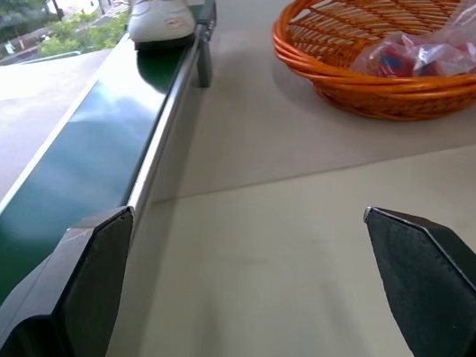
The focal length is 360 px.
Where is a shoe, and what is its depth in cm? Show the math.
Location: (162, 23)
Opposite edges: (130, 17), (193, 17)
Apparent size = 193 - 130 = 63 px
True size: about 6.5 cm
Distance = focal length * true size / apparent size = 360 * 6.5 / 63 = 37.1 cm
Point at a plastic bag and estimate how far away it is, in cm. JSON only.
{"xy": [471, 43], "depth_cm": 31.1}
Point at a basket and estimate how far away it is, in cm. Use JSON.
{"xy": [324, 30], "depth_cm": 43.3}
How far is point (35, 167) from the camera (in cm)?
23.4
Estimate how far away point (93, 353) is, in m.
0.072
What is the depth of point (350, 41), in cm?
43.6
